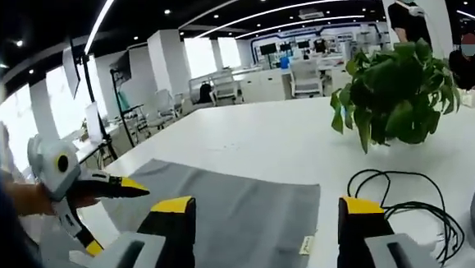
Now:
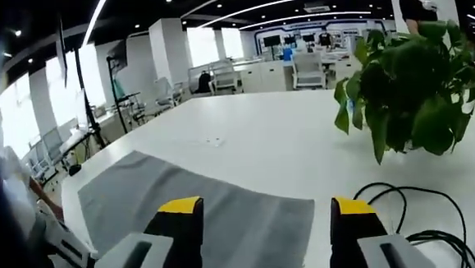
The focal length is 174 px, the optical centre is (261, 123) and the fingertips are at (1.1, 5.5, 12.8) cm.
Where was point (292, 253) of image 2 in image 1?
[307, 223]
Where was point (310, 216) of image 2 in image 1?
[317, 195]
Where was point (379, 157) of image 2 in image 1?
[365, 149]
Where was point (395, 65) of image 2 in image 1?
[374, 80]
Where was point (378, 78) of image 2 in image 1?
[363, 89]
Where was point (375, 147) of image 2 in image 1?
[362, 142]
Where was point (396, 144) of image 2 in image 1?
[380, 139]
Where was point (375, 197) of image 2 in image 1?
[365, 180]
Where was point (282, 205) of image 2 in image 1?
[296, 190]
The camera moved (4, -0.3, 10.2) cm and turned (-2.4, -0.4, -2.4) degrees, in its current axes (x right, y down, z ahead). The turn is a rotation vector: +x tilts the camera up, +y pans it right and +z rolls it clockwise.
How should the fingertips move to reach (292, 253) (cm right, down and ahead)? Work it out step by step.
In image 1: (307, 223)
Lens distortion: too large to triangulate
Depth ≈ 19.2 cm
Right of the camera ≈ 4.3 cm
Down from the camera ≈ 18.5 cm
From the fingertips = (right, down, depth) - fingertips = (4.3, 18.5, 19.2) - (1.1, 5.5, 12.8) = (3.2, 13.0, 6.4) cm
Between the fingers? no
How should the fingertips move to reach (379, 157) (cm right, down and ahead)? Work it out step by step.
In image 1: (365, 149)
Lens distortion: too large to triangulate
Depth ≈ 22.8 cm
Right of the camera ≈ 18.8 cm
Down from the camera ≈ 5.5 cm
From the fingertips = (right, down, depth) - fingertips = (18.8, 5.5, 22.8) - (1.1, 5.5, 12.8) = (17.7, 0.0, 10.0) cm
Between the fingers? no
